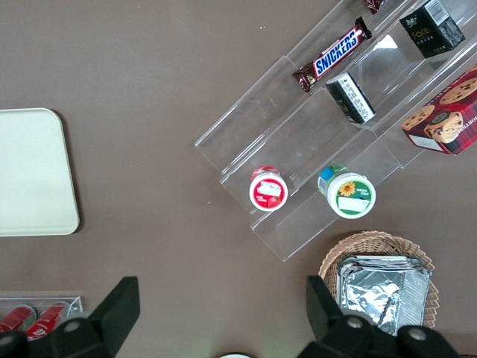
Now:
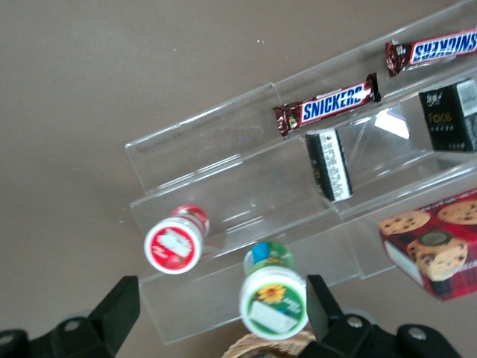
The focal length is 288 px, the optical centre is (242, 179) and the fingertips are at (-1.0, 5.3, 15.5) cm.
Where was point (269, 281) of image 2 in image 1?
[343, 182]
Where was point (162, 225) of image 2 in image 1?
[256, 181]
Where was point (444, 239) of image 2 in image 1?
[446, 115]
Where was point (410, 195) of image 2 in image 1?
[419, 97]
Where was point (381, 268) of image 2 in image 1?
[413, 156]
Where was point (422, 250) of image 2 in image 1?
[434, 127]
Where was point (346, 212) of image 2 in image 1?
[375, 126]
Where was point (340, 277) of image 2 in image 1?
[386, 172]
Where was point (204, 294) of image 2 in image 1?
[298, 218]
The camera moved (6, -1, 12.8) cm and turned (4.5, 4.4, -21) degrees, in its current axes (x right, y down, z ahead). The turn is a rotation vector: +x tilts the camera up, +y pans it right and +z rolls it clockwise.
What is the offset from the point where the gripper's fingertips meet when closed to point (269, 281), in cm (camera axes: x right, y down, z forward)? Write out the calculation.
In image 1: (343, 182)
Lens distortion: small
With the camera's turn undone = (343, 182) rotated by (-4.5, -4.4, 21) degrees = (308, 235)
Parallax in y = 235 − 281 = -46 px
Pixels from centre = 235 − 179 = 56 px
Depth = (focal length × move down − pixels from centre × move ahead) ÷ parallax = (288 × (-1) − 56 × 12.8) ÷ (-46) = (-288 − 716.8) ÷ (-46) = -1004.8 ÷ (-46) = 21.8 cm
Right of the camera = (x − centre x) × depth ÷ focal length = (269 − 242) × 21.8 ÷ 288 = 2.0 cm
Down from the camera = (y − centre y) × depth ÷ focal length = (281 − 179) × 21.8 ÷ 288 = 7.7 cm
Offset = (right, down, depth) − fingertips = (2.0, 7.7, 21.8) − (-1.0, 5.3, 15.5) = (3.0, 2.4, 6.3) cm
Between the fingers? no
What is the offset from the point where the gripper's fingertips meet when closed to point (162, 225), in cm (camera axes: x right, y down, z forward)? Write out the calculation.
In image 1: (256, 181)
Lens distortion: small
With the camera's turn undone = (256, 181) rotated by (-4.5, -4.4, 21) degrees = (229, 204)
Parallax in x = 229 − 162 = 67 px
Pixels from centre = 229 − 242 = -13 px
Depth = (focal length × move right − pixels from centre × move ahead) ÷ parallax = (288 × 6 − (-13) × 12.8) ÷ 67 = (1728 − (-166.4)) ÷ 67 = 1894.4 ÷ 67 = 28.3 cm
Right of the camera = (x − centre x) × depth ÷ focal length = (162 − 242) × 28.3 ÷ 288 = -7.9 cm
Down from the camera = (y − centre y) × depth ÷ focal length = (225 − 179) × 28.3 ÷ 288 = 4.5 cm
Offset = (right, down, depth) − fingertips = (-7.9, 4.5, 28.3) − (-1.0, 5.3, 15.5) = (-6.9, -0.8, 12.8) cm
Between the fingers? no
